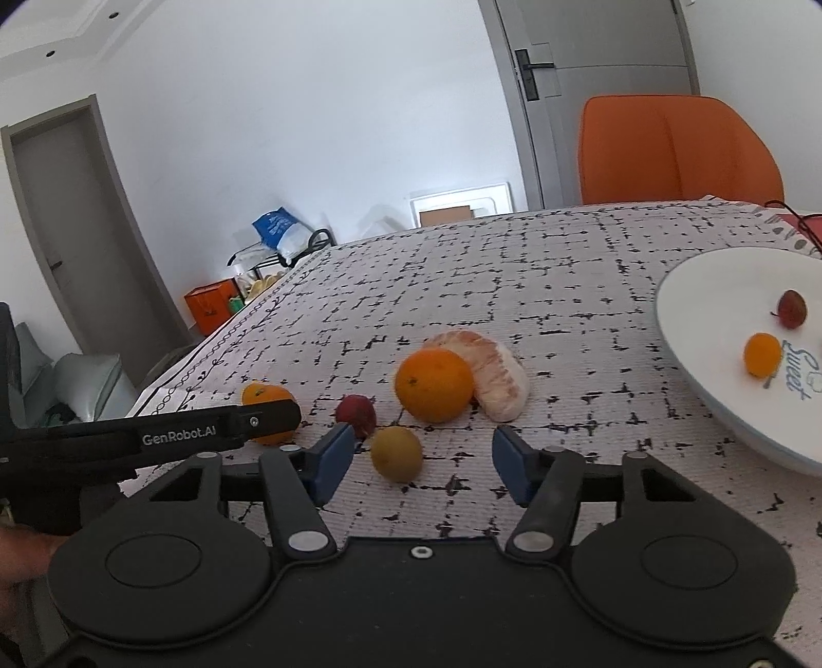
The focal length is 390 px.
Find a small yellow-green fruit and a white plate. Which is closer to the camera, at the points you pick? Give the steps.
Small yellow-green fruit: at (396, 452), depth ≈ 17.6 cm
White plate: at (720, 287), depth ≈ 19.9 cm
Comparison: 17.6 < 19.9
Closer: small yellow-green fruit
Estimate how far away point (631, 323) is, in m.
0.23
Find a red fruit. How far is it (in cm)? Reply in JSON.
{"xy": [356, 413], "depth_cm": 20.9}
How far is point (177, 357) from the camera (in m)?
2.25
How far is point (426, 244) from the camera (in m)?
0.47
